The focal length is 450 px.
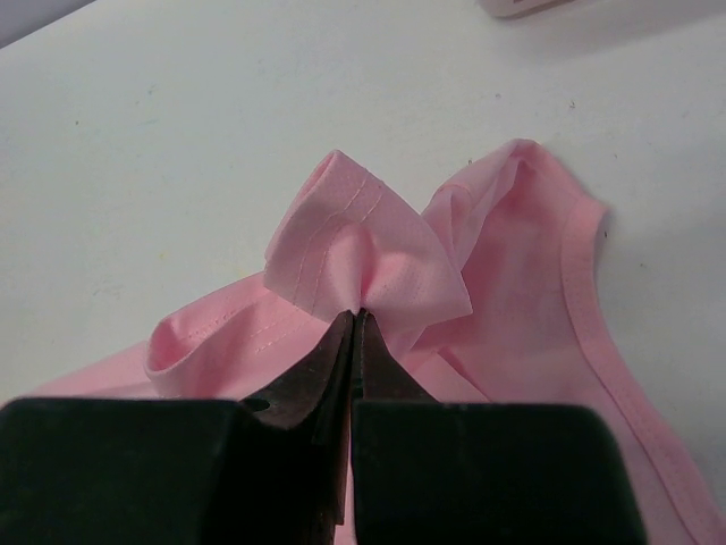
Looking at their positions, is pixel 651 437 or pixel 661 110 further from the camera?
pixel 661 110

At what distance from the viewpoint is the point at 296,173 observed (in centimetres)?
28.9

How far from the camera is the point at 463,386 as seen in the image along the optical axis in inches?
8.47

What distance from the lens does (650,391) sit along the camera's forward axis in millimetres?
190

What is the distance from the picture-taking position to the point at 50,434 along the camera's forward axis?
3.3cm

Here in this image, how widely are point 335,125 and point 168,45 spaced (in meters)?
0.198

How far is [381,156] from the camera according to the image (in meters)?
0.270

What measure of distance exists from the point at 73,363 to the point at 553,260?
12.58 inches

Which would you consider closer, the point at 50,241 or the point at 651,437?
the point at 651,437

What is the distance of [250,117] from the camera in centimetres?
31.8

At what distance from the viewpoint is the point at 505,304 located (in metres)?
0.220

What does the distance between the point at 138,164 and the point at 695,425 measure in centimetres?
38.5

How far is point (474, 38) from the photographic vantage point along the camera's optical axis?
272 millimetres

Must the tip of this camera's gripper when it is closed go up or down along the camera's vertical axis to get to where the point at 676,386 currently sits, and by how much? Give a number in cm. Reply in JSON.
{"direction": "down", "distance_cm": 3.1}

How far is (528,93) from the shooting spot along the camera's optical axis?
9.81 inches

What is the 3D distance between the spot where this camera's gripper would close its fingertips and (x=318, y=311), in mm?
16

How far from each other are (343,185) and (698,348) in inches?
6.63

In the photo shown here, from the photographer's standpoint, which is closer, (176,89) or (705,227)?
(705,227)

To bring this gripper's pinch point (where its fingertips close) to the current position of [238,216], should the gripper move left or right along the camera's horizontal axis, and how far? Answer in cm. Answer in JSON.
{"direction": "left", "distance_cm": 8.3}

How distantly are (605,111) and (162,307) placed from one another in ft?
0.949

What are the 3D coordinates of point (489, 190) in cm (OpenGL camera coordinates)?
(5.9, 4.0, -22.4)

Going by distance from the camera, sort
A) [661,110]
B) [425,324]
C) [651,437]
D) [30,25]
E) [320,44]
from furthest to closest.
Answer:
1. [30,25]
2. [320,44]
3. [661,110]
4. [651,437]
5. [425,324]

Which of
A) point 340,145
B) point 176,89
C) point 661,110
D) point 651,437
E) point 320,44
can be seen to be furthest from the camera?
point 176,89

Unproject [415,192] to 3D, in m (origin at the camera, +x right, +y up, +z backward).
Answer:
(0.025, 0.044, -0.255)

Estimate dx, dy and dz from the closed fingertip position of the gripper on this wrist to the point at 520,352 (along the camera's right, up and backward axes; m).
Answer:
(0.076, -0.021, -0.063)

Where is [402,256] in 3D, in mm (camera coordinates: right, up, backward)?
(10, 5, -145)

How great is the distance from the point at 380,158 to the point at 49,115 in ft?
1.125
